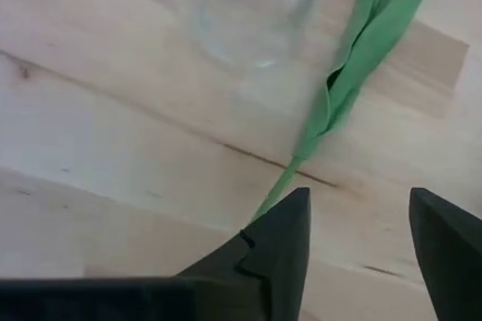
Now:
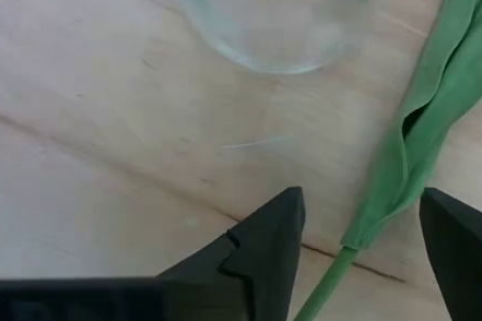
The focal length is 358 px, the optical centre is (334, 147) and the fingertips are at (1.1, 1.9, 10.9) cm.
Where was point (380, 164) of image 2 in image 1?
[315, 106]
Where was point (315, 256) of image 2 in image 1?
[272, 167]
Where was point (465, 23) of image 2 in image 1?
[368, 18]
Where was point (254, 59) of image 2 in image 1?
[230, 56]
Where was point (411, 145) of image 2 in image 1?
[333, 93]
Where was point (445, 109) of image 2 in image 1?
[355, 70]
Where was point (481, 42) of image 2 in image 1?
[376, 27]
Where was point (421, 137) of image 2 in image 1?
[340, 87]
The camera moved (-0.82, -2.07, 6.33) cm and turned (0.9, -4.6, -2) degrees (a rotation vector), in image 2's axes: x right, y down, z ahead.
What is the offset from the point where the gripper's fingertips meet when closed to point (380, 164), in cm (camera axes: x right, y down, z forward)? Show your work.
Same point in image 1: (315, 106)
Lens distortion: small
Corrected for the turn = (315, 106) rotated by (-0.9, 4.6, 2) degrees = (345, 112)
Disparity in y = 112 - 164 = -52 px
Pixels from centre = 112 - 147 = -35 px
Depth = (focal length × move down - pixels from centre × move ahead) / disparity = (358 × (-2.07) - (-35) × 6.33) / (-52) = (-741.06 - (-221.55)) / (-52) = -519.51 / (-52) = 10.0 cm
Right of the camera = (x - centre x) × depth / focal length = (380 - 334) × 10.0 / 358 = 1.3 cm
Down from the camera = (y - centre y) × depth / focal length = (164 - 147) × 10.0 / 358 = 0.5 cm
Offset = (right, down, depth) - fingertips = (1.3, 0.5, 10.0) - (1.1, 1.9, 10.9) = (0.2, -1.4, -0.9) cm
Between the fingers? maybe
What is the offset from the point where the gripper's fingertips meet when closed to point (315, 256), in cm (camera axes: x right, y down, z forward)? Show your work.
Same point in image 1: (272, 167)
Lens distortion: small
Corrected for the turn = (272, 167) rotated by (-0.9, 4.6, 2) degrees = (300, 171)
Disparity in y = 171 - 256 = -85 px
Pixels from centre = 171 - 147 = 24 px
Depth = (focal length × move down - pixels from centre × move ahead) / disparity = (358 × (-2.07) - 24 × 6.33) / (-85) = (-741.06 - 151.92) / (-85) = -892.98 / (-85) = 10.5 cm
Right of the camera = (x - centre x) × depth / focal length = (315 - 334) × 10.5 / 358 = -0.6 cm
Down from the camera = (y - centre y) × depth / focal length = (256 - 147) × 10.5 / 358 = 3.2 cm
Offset = (right, down, depth) - fingertips = (-0.6, 3.2, 10.5) - (1.1, 1.9, 10.9) = (-1.7, 1.3, -0.4) cm
Between the fingers? maybe
